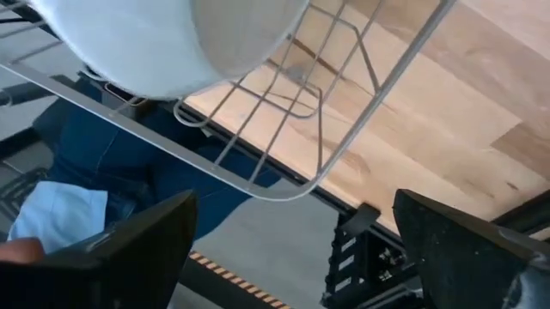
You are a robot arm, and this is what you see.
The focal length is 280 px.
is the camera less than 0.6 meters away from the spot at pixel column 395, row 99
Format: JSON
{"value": true}
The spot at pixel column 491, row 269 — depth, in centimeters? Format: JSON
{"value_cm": 6.8}
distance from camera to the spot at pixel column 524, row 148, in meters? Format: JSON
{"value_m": 0.264}
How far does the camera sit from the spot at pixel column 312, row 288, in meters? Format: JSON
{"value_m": 1.537}
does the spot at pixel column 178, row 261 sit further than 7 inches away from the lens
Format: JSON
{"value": false}
